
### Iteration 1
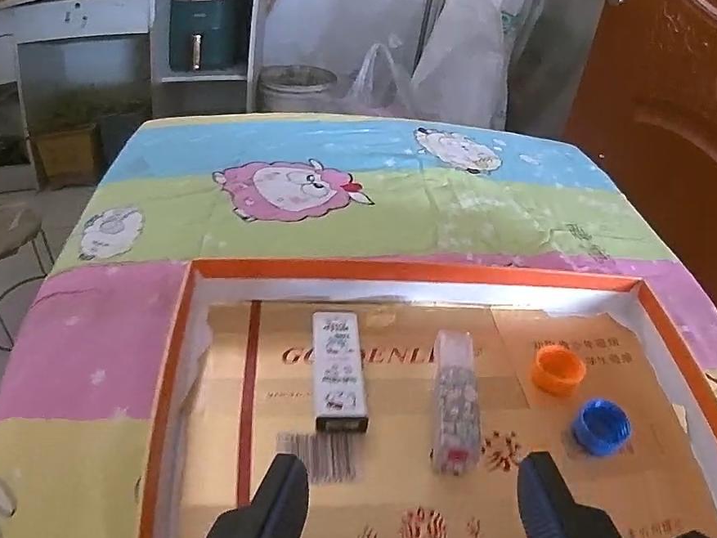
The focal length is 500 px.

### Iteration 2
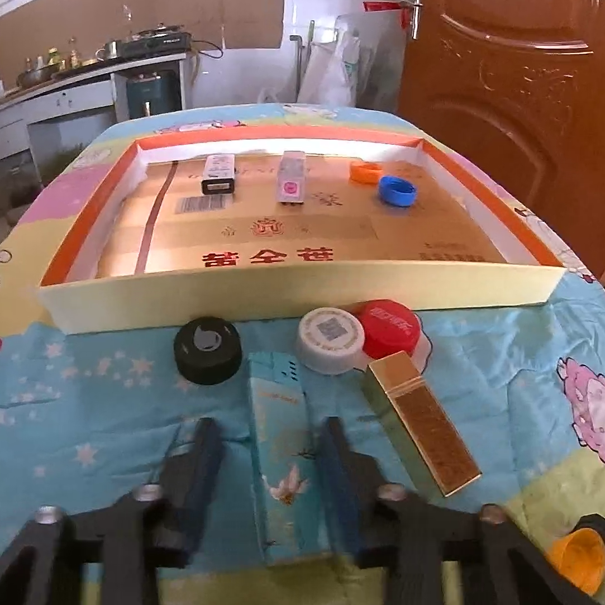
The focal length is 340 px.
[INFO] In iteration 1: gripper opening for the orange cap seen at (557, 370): 3.1 centimetres
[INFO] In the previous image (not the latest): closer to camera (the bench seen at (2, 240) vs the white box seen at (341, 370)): The white box
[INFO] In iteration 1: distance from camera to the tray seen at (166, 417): 20.6 centimetres
